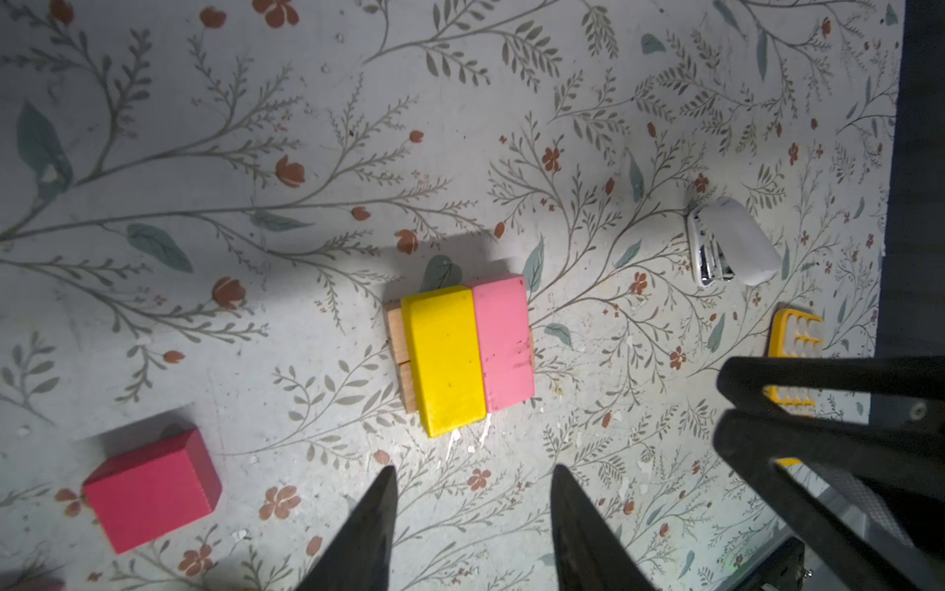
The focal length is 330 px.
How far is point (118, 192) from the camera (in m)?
0.120
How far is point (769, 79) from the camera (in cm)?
26.8
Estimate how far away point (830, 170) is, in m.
0.325
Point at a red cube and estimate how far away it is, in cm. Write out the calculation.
Pixel: (152, 489)
Edges: (136, 449), (170, 531)
Size in pixels = √((170 − 136)² + (531 − 449)²) = 89 px
Actual size ≈ 3.2 cm
Distance from the camera = focal length × actual size ÷ size in pixels = 330 × 3.2 ÷ 89 = 11.9 cm
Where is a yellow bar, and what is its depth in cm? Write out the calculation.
Pixel: (438, 312)
Edges: (435, 291), (455, 429)
Size in pixels = √((455 − 435)² + (429 − 291)²) = 139 px
Actual size ≈ 6.1 cm
Distance from the camera = focal length × actual size ÷ size in pixels = 330 × 6.1 ÷ 139 = 14.5 cm
